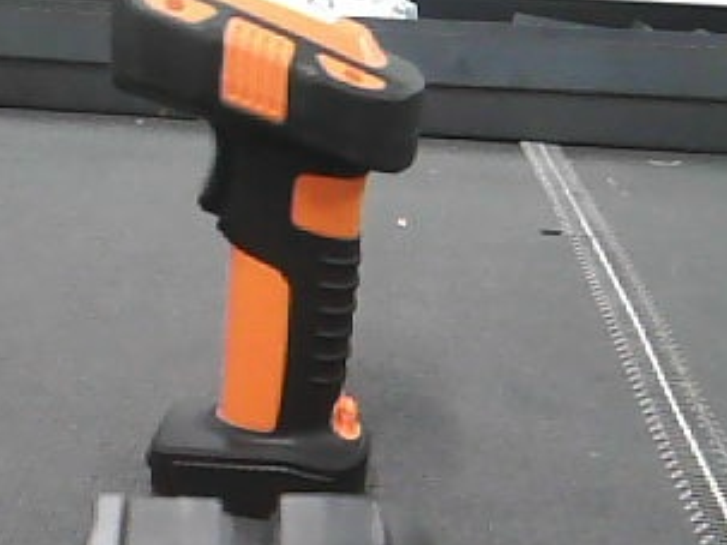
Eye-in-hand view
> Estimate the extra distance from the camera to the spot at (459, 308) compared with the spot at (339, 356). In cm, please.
19.9cm
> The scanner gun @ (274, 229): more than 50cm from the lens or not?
nope
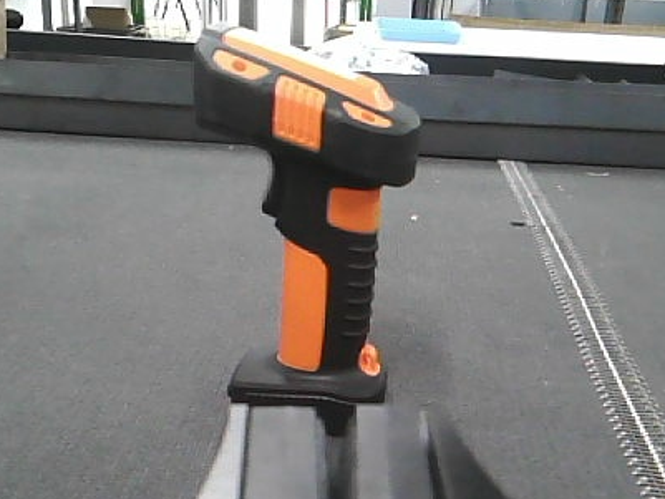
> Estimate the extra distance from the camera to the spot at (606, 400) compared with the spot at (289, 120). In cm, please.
10.1cm
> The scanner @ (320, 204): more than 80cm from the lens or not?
nope
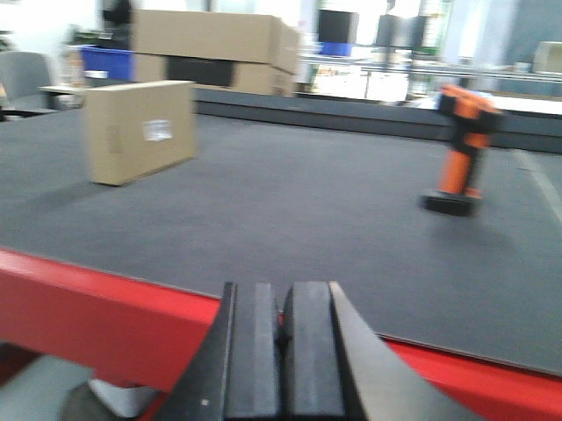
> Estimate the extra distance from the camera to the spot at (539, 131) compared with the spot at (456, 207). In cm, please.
65.8cm
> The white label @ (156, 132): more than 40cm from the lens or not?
yep
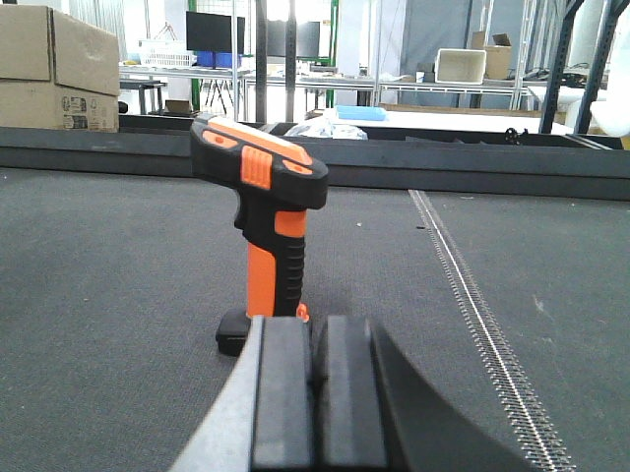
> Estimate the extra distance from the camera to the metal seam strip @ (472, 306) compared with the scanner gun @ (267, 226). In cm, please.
12.8cm
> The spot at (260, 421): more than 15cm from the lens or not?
nope
